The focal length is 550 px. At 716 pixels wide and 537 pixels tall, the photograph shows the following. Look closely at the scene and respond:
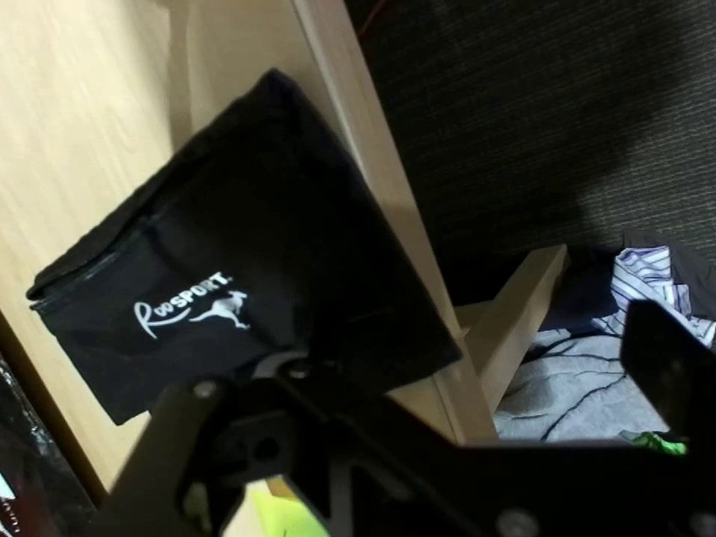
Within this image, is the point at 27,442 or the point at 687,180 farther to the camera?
the point at 687,180

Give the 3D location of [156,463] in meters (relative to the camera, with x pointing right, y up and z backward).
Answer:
(-0.033, -0.032, -0.091)

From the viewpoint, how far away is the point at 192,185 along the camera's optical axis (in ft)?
0.548

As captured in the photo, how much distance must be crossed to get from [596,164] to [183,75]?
0.784 meters

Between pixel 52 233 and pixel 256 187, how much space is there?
15.6 cm

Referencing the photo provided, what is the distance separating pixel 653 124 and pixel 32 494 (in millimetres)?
839

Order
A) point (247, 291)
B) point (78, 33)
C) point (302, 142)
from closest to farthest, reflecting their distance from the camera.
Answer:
point (302, 142) → point (247, 291) → point (78, 33)

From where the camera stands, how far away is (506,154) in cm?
90.7

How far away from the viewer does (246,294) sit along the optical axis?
17.7 centimetres

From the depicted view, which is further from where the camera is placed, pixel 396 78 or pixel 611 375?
pixel 396 78

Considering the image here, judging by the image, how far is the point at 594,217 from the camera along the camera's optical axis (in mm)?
867

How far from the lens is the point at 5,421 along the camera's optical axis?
31.5 centimetres

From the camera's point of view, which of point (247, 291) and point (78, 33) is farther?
point (78, 33)

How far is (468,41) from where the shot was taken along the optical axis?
0.873 meters

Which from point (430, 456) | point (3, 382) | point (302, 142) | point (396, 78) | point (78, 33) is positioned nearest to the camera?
point (430, 456)

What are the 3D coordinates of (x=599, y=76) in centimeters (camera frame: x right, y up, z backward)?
(35.8, 28.5, -79.4)

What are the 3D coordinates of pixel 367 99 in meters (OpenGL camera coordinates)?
(0.003, 0.054, -0.176)

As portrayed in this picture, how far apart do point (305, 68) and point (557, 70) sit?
0.768 meters

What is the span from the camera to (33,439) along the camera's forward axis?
313mm

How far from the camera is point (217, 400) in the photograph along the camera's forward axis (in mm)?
108

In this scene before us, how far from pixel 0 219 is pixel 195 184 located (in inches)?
6.99

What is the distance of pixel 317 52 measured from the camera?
0.535ft

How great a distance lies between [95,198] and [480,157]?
77.9 cm
